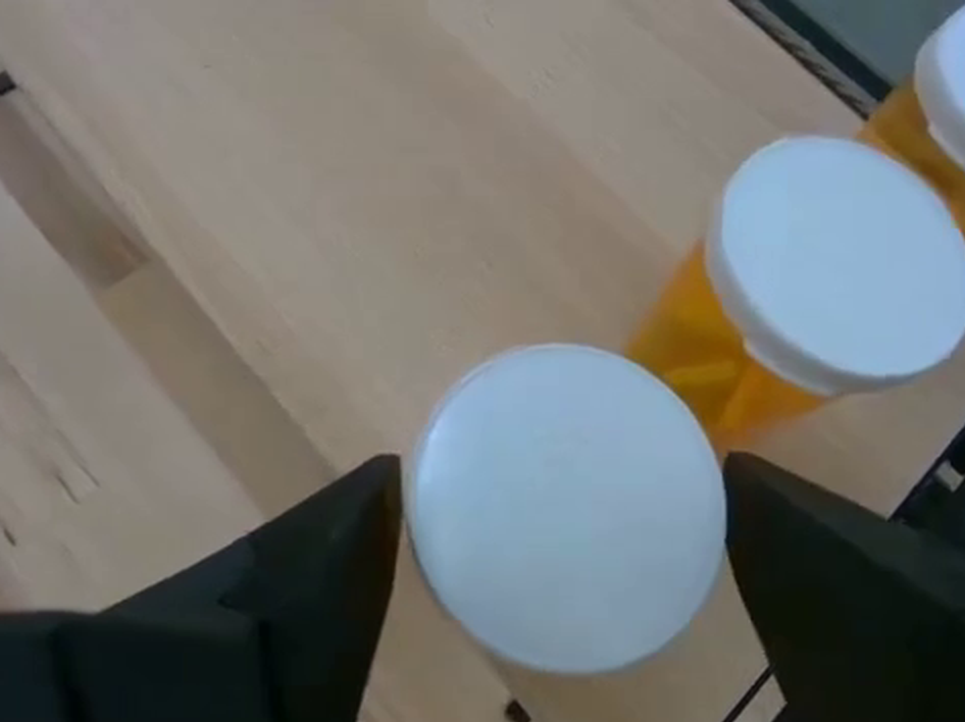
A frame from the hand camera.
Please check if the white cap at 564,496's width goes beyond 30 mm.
yes

